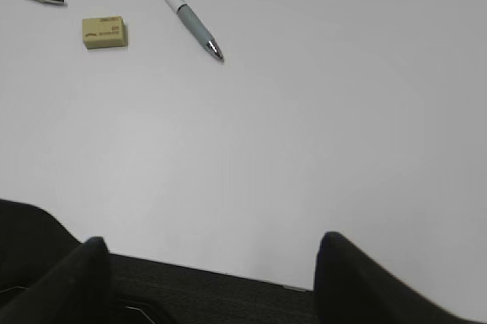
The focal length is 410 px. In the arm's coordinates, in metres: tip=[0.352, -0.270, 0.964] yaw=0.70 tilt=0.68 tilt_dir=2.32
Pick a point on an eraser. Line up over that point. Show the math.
Eraser: pixel (105, 32)
Going straight down, the gripper lands at: (220, 278)
Error right in the picture ≈ -0.087 m
Error up in the picture ≈ 0.190 m
Picture right, in the arm's axes = (cos(yaw), sin(yaw)) = (cos(0.70), sin(0.70)) = (0.765, 0.644)
Picture up, in the arm's axes = (-sin(yaw), cos(yaw)) = (-0.644, 0.765)
Move = error right × picture right + error up × picture up = -0.087 × (0.765, 0.644) + 0.190 × (-0.644, 0.765) = (-0.189, 0.089) m
Goal = tip + move = (0.352, -0.270) + (-0.189, 0.089) = (0.163, -0.181) m
Distance to move = √((-0.189)² + 0.089²) = 0.209 m
Lined up to begin with (within 0.02 m)? 0.209 ≥ 0.02, so no
